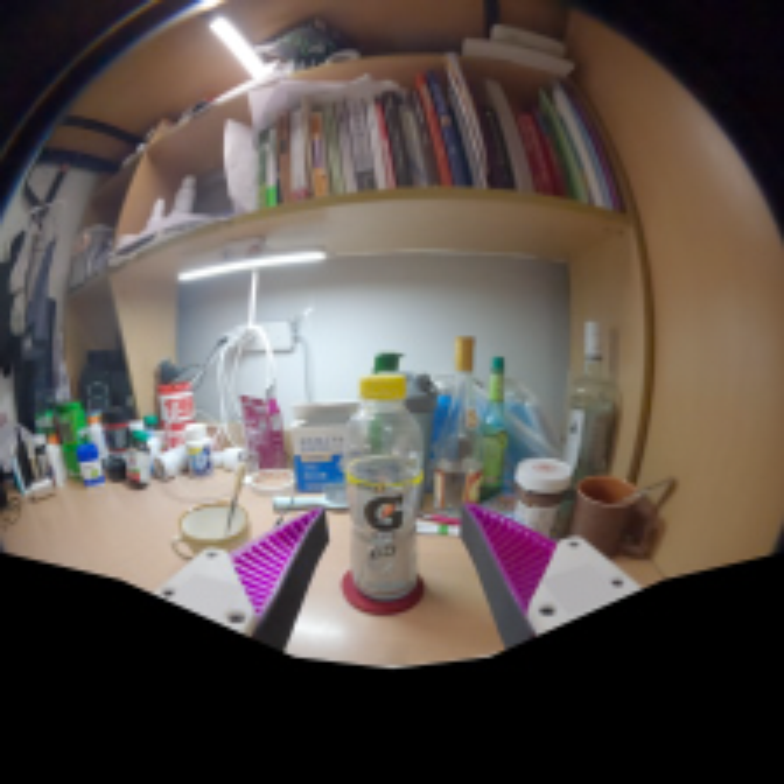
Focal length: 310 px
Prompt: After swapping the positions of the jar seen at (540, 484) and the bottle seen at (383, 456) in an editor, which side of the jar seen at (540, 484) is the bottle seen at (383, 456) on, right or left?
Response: Right

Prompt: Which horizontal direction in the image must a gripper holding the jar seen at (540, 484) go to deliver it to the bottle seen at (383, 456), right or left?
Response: Left

